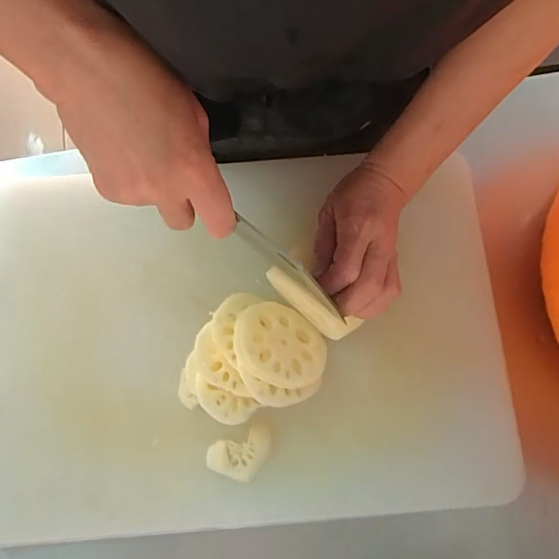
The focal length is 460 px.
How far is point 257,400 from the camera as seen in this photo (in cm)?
35.9

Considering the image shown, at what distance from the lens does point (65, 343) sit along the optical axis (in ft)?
1.345

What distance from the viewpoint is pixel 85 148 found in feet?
0.803

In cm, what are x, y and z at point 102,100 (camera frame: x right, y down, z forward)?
(-8.7, -8.8, 22.6)

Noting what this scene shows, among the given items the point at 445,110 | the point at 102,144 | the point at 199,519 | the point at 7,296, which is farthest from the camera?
the point at 7,296

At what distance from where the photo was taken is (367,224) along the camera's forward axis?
0.323 m

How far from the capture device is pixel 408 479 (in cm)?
38.4

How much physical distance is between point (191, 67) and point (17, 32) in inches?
3.21

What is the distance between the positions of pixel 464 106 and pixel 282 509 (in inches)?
13.30

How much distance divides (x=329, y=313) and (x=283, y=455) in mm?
135

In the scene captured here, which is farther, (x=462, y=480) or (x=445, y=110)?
(x=462, y=480)

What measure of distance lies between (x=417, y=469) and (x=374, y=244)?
0.662 ft

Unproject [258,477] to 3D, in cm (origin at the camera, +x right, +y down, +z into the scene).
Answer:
(-1.7, 16.3, 37.8)

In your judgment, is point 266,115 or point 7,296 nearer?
point 266,115

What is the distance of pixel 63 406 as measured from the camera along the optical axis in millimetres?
397

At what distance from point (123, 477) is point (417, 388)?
0.259 meters

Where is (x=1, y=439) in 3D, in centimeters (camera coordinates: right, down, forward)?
(-23.5, 13.5, 38.9)

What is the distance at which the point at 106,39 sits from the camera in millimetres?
219

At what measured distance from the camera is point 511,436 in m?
0.379

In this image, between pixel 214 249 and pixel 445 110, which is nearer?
pixel 445 110

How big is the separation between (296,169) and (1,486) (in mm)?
374

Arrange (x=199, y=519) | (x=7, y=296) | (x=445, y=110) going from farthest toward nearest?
1. (x=7, y=296)
2. (x=199, y=519)
3. (x=445, y=110)

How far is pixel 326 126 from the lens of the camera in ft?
1.291
